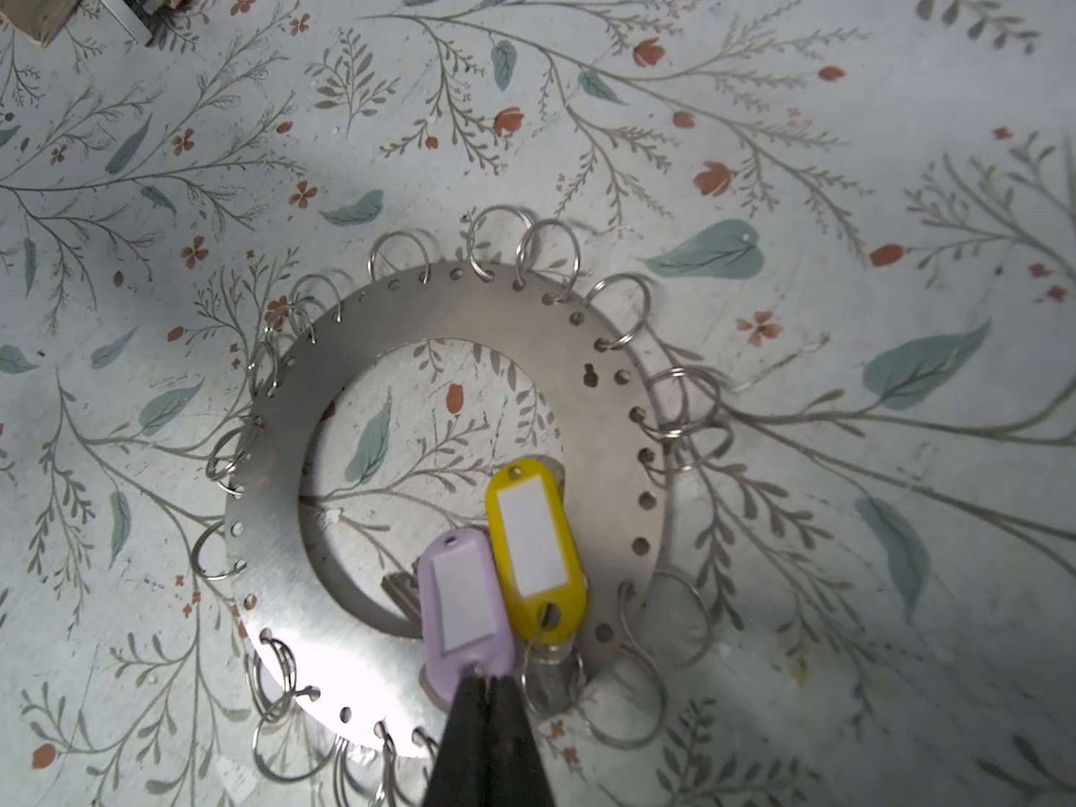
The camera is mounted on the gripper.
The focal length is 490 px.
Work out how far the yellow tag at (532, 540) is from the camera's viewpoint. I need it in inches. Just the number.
5.2
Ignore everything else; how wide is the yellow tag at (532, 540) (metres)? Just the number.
0.022
